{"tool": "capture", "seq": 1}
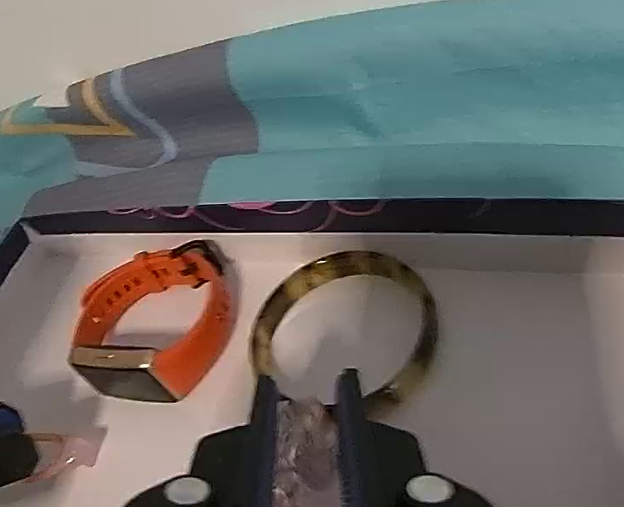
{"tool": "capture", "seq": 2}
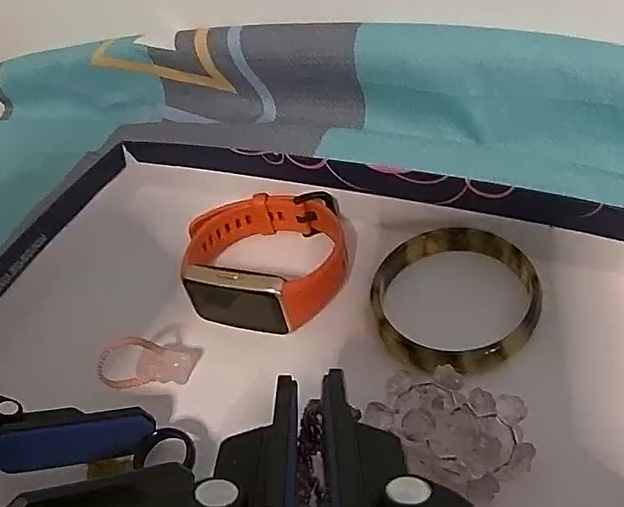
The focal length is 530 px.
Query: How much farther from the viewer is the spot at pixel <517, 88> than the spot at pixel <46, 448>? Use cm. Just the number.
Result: 10.4
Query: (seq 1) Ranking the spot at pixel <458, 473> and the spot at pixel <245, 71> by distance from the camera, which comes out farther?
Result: spot at pixel <245, 71>
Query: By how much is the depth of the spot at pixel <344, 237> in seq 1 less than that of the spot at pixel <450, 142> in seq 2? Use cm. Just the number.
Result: 9.8
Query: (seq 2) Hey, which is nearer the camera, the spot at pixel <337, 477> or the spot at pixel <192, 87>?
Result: spot at pixel <337, 477>
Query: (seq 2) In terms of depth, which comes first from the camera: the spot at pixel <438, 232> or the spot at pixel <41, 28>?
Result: spot at pixel <438, 232>
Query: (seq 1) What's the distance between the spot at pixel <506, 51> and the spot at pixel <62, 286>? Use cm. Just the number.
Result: 23.9
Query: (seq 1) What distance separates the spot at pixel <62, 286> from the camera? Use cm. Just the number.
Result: 24.9
